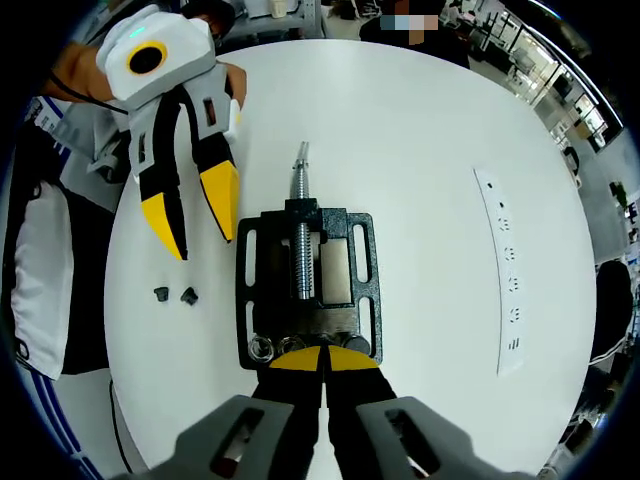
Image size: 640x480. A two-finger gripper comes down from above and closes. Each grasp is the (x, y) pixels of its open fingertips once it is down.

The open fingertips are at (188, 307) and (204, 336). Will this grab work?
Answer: No

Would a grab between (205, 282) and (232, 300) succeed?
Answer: No

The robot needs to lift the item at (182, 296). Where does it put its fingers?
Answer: [[192, 316], [193, 278]]

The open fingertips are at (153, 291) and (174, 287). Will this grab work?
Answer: Yes

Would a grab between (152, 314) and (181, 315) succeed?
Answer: No

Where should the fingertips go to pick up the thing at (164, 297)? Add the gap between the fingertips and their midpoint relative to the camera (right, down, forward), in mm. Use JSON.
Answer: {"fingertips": [[149, 302], [180, 283]], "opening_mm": 61, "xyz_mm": [-184, 54, 188]}

